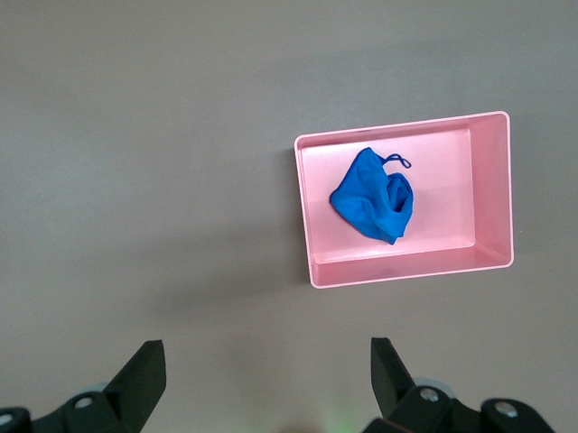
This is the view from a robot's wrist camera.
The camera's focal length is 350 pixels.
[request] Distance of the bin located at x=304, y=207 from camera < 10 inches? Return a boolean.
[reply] false
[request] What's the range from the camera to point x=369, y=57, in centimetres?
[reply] Its depth is about 59.9 centimetres.
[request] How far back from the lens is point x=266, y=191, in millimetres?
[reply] Depth: 636 millimetres.
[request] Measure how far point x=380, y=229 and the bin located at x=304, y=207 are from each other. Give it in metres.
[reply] Best guess: 0.129 metres.
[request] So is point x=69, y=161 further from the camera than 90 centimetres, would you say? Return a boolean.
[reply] false
